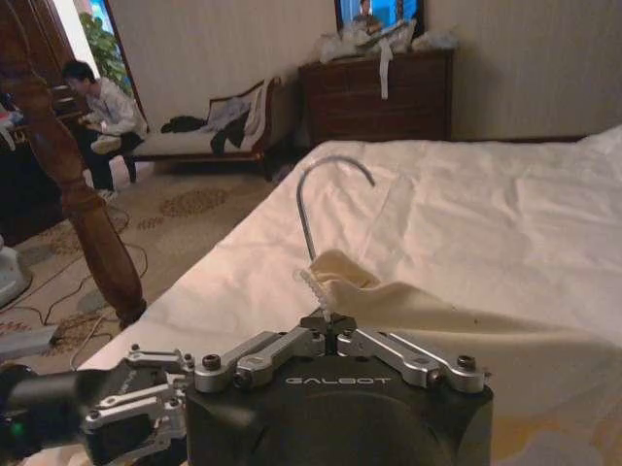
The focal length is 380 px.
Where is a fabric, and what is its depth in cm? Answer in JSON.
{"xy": [115, 111], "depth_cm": 347.5}
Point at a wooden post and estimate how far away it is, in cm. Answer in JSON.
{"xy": [52, 143], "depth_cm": 77.6}
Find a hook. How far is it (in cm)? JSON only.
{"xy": [328, 159], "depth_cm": 157.7}
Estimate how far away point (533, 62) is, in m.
2.965
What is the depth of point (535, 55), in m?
2.942
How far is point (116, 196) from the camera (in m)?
3.612
